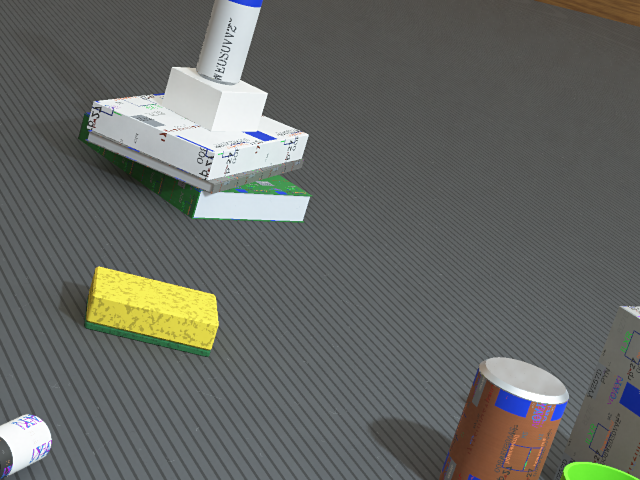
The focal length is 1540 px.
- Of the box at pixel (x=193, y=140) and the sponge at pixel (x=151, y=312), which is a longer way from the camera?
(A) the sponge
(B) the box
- B
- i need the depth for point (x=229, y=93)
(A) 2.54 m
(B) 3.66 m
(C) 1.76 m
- C
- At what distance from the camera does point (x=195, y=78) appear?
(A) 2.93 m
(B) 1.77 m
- B
